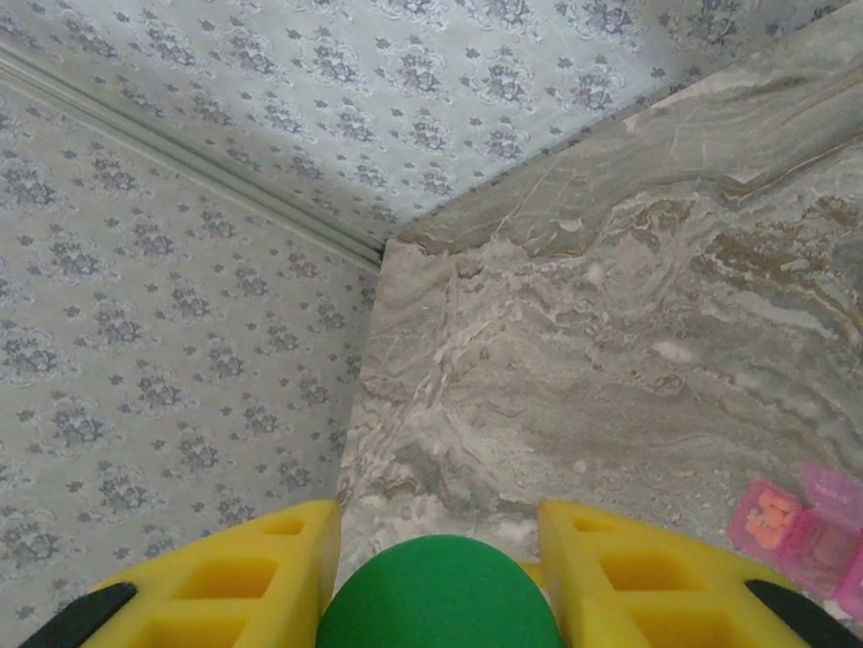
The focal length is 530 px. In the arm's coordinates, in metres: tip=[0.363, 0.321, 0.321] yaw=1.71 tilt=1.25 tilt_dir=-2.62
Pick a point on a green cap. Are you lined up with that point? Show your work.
Green cap: pixel (438, 600)
Going straight down, the gripper lands: right of the image
Gap right in the image ≈ 0.009 m, ignoring height (the point only appears left of the landing spot because of the viewpoint)
Gap up in the image ≈ -0.014 m
Image right, in the arm's axes = (cos(yaw), sin(yaw)) = (cos(1.71), sin(1.71)) = (-0.139, 0.990)
Image up, in the arm's axes = (-sin(yaw), cos(yaw)) = (-0.990, -0.139)
Move = gap right × image right + gap up × image up = 0.009 × (-0.139, 0.990) + (-0.014) × (-0.990, -0.139) = (0.013, 0.011) m
Target = tip + move = (0.363, 0.321) + (0.013, 0.011) = (0.376, 0.332) m
Distance to move = √(0.013² + 0.011²) = 0.017 m
Lined up (within 0.02 m)? 0.017 < 0.02, so yes
